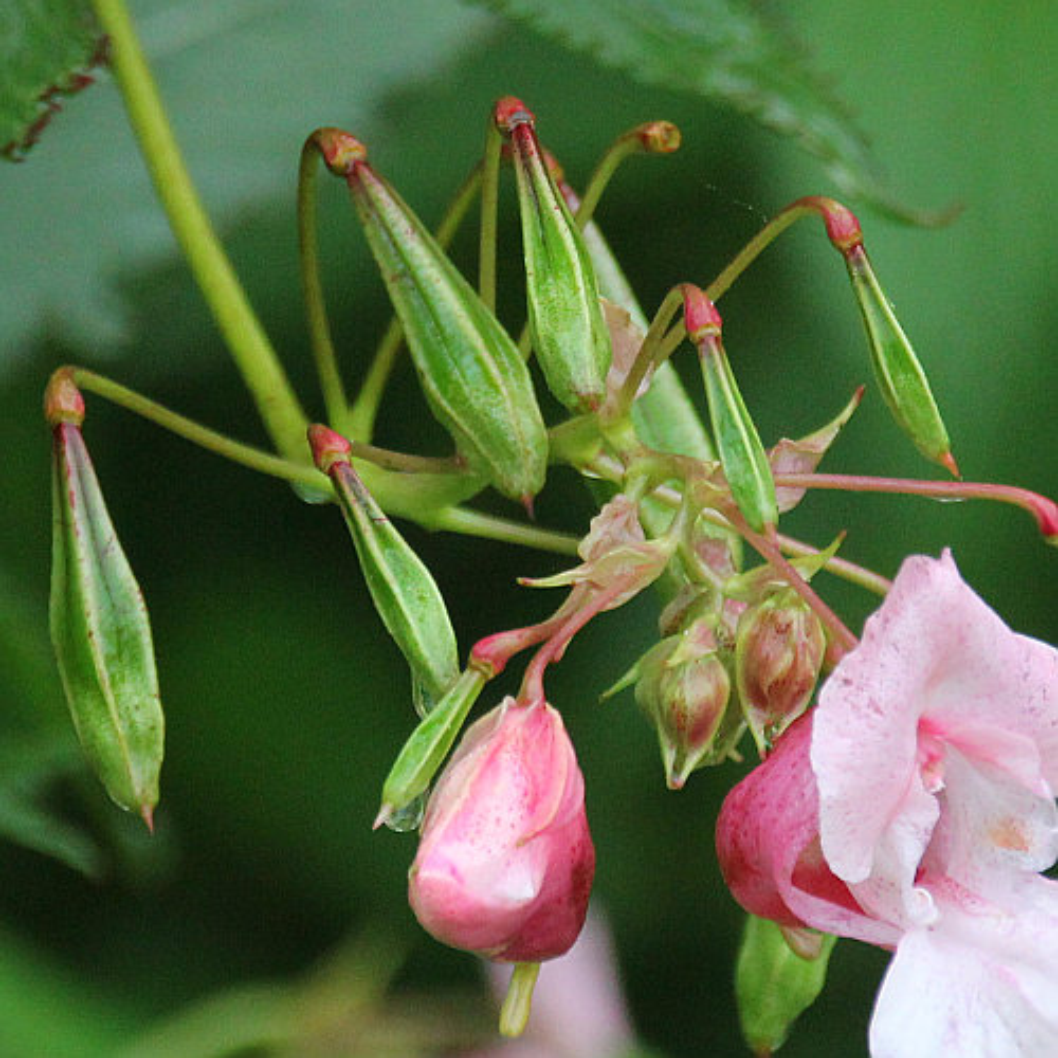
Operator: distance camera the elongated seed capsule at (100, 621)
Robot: 162 mm
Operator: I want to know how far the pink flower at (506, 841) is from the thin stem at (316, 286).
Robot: 46 mm
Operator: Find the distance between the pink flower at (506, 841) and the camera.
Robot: 150 mm
